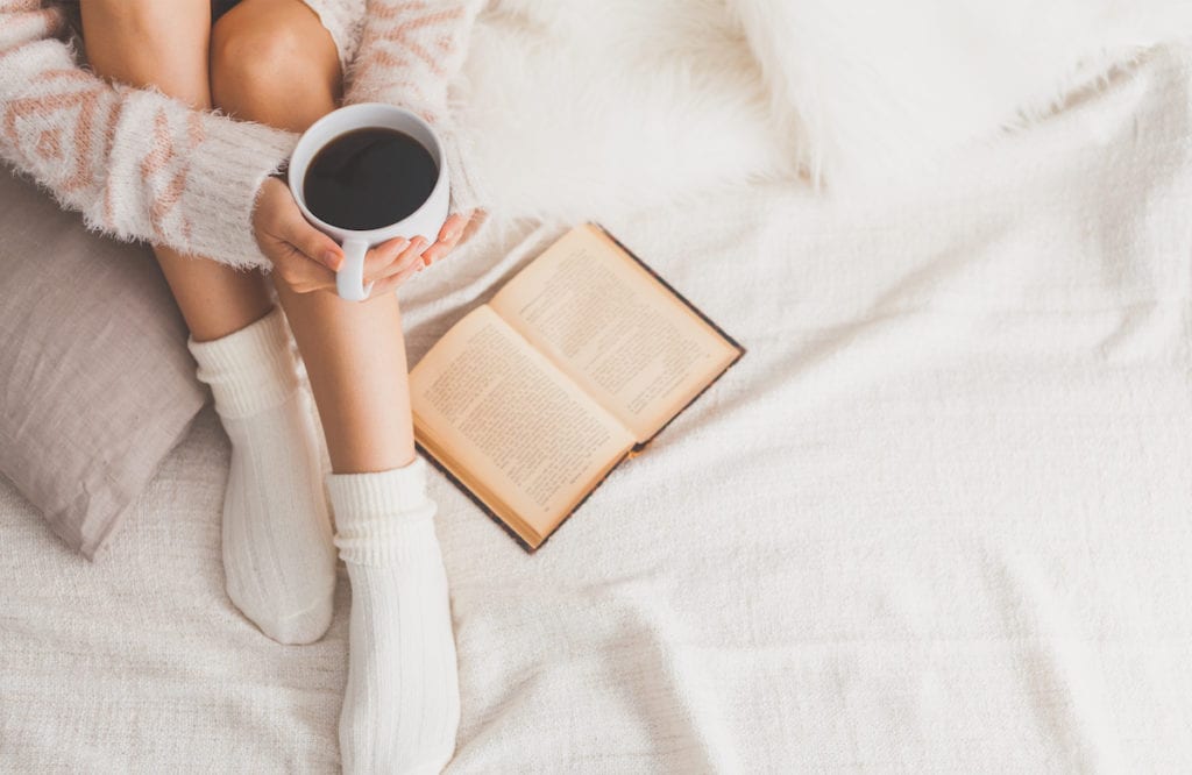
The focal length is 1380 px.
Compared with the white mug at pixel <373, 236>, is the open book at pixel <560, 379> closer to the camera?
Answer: No.
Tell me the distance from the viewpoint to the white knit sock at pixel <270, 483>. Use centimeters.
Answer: The white knit sock at pixel <270, 483> is at a depth of 110.0 centimeters.
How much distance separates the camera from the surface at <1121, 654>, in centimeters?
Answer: Seen from the camera, the surface at <1121, 654> lies at a depth of 107.9 centimeters.
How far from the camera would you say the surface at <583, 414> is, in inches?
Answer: Along the camera's viewing axis, the surface at <583, 414> is 45.5 inches out.
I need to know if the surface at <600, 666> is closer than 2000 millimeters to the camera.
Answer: Yes.
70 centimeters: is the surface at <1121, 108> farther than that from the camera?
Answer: Yes.
